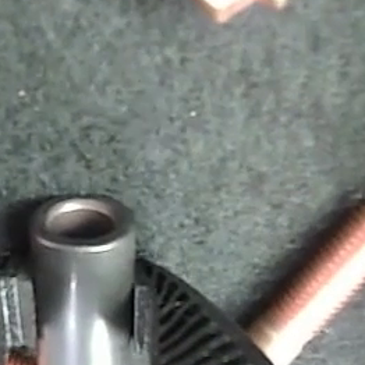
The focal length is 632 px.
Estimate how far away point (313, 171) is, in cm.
12.4
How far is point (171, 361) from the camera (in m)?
0.099
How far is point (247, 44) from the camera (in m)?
0.113
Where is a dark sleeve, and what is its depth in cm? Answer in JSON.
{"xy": [82, 262], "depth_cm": 11.1}
